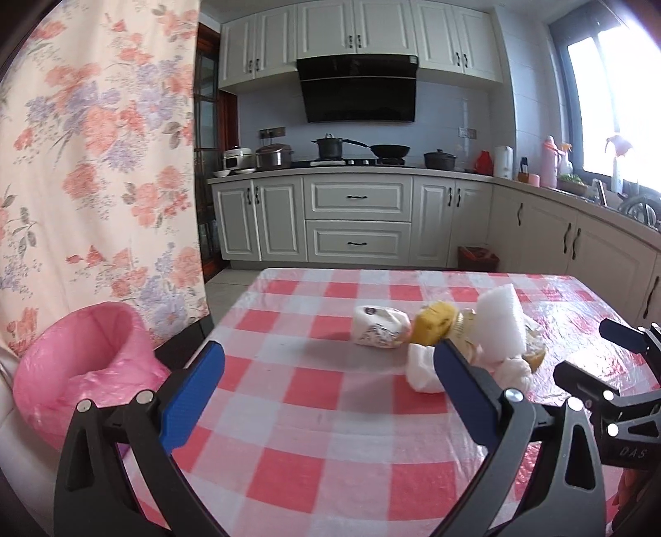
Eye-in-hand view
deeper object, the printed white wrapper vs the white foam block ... The printed white wrapper
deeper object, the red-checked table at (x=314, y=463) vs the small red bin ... The small red bin
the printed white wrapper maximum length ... 71mm
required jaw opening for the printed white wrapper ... 50mm
